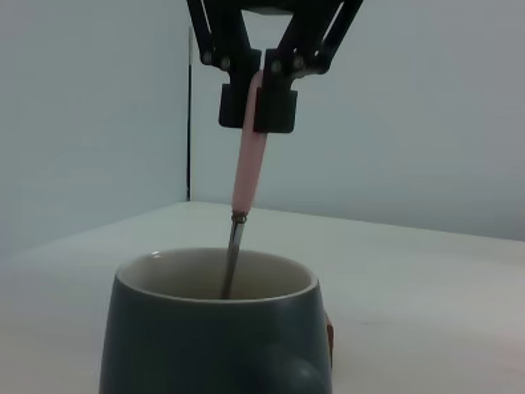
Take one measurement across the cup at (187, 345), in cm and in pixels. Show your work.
Real size ≈ 8.1 cm
Edge pixels: (104, 345), (327, 345)
Size in the image = 327 - 104 = 223 px
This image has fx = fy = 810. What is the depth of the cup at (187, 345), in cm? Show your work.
Depth = focal length × real size / size in the image = 810 × 8.1 / 223 = 29.4 cm
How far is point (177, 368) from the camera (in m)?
0.272
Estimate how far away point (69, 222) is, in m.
0.775
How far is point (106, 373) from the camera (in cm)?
29.9
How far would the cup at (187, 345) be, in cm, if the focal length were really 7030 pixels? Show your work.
Depth = focal length × real size / size in the image = 7030 × 8.1 / 223 = 255.3 cm
